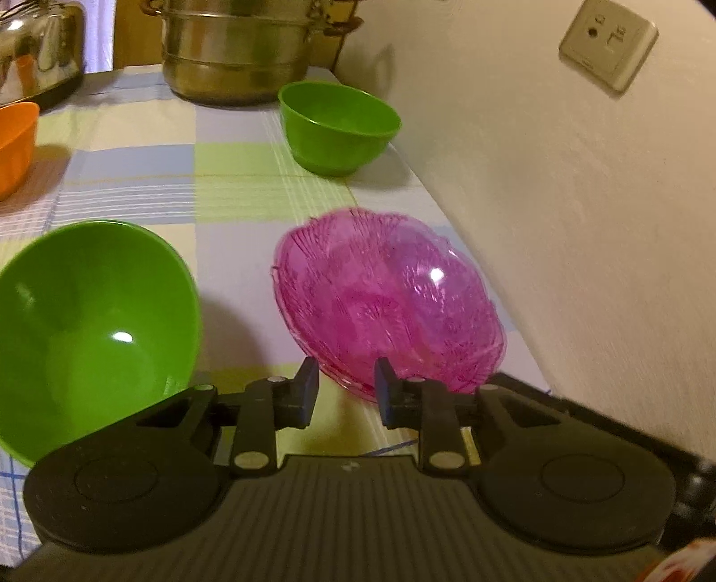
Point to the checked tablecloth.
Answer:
(224, 178)

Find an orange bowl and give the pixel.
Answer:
(15,143)

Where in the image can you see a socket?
(608, 42)

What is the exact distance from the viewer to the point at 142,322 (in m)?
0.19

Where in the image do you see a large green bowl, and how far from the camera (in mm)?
[90, 323], 180 mm

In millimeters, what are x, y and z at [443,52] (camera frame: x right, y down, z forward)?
(131, -321, 367)

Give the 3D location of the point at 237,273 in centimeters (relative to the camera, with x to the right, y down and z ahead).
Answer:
(-9.3, -0.9, 26.7)

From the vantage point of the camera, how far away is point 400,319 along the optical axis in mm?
265

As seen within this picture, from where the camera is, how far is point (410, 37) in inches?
16.57

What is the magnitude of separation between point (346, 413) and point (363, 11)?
2.397ft

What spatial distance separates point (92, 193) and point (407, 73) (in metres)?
0.47

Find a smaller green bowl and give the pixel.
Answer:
(338, 125)

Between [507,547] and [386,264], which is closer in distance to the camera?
[507,547]

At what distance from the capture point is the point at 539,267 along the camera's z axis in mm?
298

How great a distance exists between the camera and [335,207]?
355 millimetres

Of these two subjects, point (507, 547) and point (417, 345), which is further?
point (417, 345)

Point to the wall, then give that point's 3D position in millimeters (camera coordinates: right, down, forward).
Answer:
(559, 201), at (201, -79, 267)

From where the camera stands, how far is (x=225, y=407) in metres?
0.09

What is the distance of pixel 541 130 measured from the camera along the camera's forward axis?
0.883ft

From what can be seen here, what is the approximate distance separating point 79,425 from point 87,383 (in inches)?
1.19

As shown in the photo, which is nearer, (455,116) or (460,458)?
(460,458)

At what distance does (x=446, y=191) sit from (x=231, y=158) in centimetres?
27.3

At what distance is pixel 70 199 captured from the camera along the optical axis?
10.04 inches
